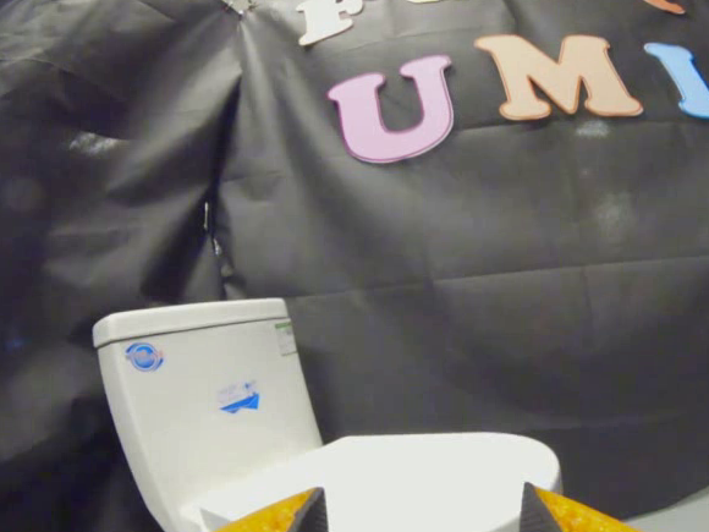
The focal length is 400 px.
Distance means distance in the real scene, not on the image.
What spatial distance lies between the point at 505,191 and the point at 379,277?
1.109 ft

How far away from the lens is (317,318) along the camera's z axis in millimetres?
909

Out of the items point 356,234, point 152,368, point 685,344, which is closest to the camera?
point 152,368

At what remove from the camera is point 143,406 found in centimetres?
45.2

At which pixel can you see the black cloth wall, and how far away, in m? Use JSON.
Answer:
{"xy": [556, 290], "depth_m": 0.710}

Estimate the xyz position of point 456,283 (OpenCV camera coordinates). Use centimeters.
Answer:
(20.5, 3.7, 79.0)

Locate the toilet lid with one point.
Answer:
(411, 491)

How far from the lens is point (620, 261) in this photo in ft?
2.189

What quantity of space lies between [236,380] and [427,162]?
0.630 meters

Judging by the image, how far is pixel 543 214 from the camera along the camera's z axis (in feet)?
2.428

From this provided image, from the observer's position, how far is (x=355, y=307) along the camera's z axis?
2.882 feet

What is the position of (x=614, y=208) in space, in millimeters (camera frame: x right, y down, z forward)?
(510, -160, 686)

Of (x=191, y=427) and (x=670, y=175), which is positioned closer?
(x=191, y=427)

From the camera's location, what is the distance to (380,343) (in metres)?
0.845

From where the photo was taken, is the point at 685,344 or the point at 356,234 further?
the point at 356,234

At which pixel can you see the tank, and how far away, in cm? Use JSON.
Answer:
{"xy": [203, 404], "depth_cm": 52.3}

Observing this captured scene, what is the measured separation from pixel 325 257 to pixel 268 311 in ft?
0.865

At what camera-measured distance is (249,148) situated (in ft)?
3.374

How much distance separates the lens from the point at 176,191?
0.885 metres

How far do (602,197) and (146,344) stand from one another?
85.6 cm
